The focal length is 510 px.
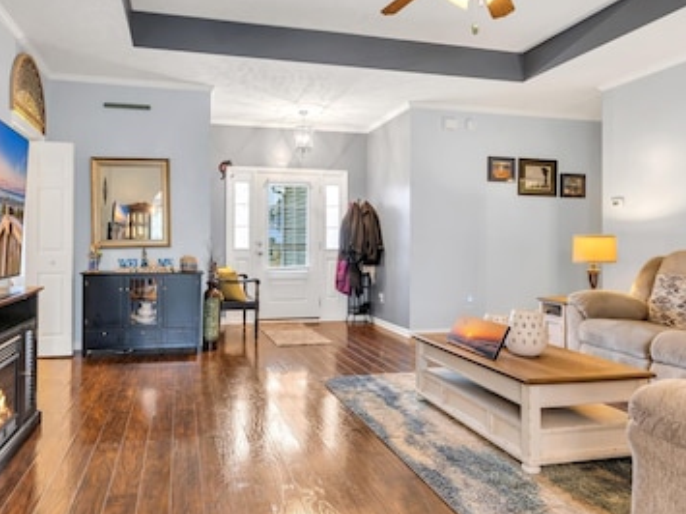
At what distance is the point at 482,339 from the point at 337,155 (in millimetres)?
4598

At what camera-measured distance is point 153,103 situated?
4.87m

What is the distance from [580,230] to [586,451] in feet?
14.9

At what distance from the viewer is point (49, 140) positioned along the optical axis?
15.1 feet

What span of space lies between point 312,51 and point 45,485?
372 centimetres

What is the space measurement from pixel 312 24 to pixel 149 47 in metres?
1.37

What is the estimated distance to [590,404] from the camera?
282cm

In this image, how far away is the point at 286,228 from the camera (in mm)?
6846

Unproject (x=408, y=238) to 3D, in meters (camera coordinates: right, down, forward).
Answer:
(0.71, -0.22, 5.91)

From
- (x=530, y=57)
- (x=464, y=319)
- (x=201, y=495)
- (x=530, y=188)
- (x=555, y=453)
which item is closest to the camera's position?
(x=201, y=495)

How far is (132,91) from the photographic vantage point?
4.81 m

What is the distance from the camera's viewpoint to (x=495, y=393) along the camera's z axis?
2910 mm

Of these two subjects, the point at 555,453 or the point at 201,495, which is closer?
the point at 201,495

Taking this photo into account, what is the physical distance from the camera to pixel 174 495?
7.01 feet

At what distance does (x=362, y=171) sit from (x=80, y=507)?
5769 mm

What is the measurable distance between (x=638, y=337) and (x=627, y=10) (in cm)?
241

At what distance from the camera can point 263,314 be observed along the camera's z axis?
6.87 m

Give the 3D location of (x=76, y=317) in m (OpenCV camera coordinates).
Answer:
(-2.60, 0.58, 4.73)

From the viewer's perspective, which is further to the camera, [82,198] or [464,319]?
[82,198]

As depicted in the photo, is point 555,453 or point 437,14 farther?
point 437,14

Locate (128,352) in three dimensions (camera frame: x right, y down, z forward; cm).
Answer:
(-207, 91, 473)

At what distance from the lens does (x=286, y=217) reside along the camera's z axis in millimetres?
6839

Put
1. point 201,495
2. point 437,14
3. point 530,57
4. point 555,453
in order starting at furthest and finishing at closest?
1. point 530,57
2. point 437,14
3. point 555,453
4. point 201,495
